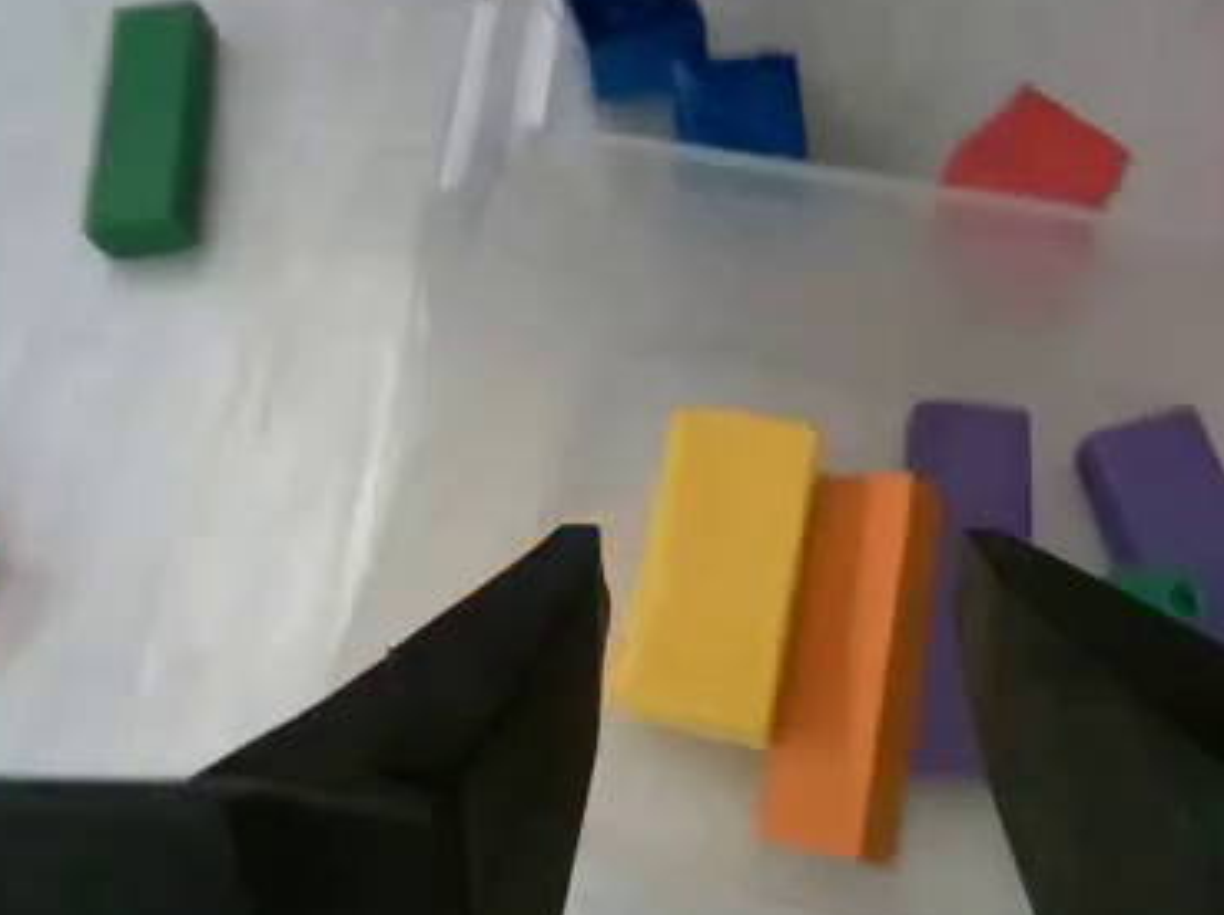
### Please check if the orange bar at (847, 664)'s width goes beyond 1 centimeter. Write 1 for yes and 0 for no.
1

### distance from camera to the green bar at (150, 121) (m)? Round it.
Maybe 0.28 meters.

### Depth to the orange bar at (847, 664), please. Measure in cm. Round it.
Looks like 20 centimeters.

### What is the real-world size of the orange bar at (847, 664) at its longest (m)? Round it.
It comes to about 0.07 meters.

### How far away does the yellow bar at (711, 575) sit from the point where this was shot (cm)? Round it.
Close to 20 centimeters.

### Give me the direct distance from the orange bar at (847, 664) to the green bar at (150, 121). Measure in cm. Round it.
22 centimeters

